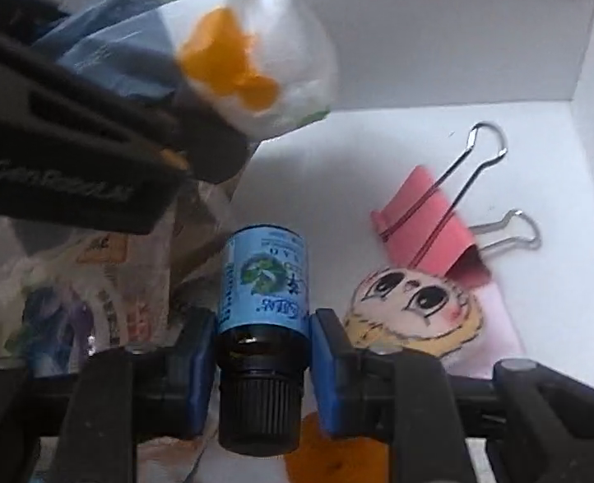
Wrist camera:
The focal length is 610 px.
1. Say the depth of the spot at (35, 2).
16.8 centimeters
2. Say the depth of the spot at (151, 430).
9.5 centimeters
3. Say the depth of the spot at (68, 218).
11.3 centimeters
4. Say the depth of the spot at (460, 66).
26.9 centimeters
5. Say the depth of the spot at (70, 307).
17.9 centimeters
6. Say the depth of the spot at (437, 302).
19.2 centimeters
